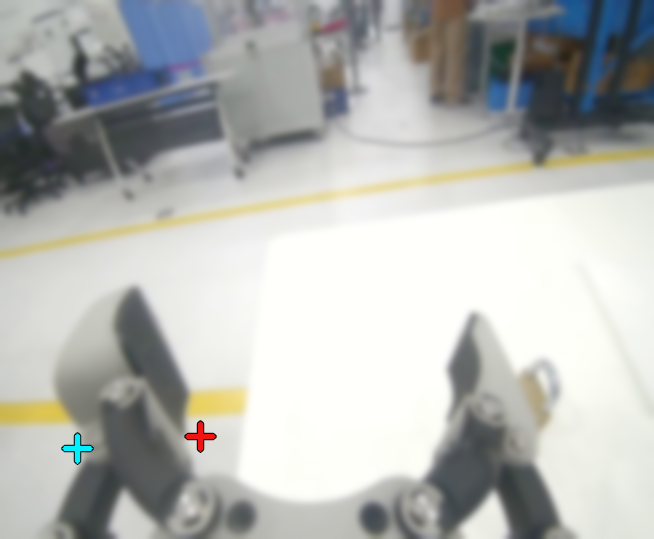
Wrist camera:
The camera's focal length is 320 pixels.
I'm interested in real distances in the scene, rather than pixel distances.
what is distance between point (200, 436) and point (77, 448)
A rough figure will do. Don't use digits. fifty-one centimetres
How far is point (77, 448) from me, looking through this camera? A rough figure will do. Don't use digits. one hundred five centimetres
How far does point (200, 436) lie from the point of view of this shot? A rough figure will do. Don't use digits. one hundred three centimetres
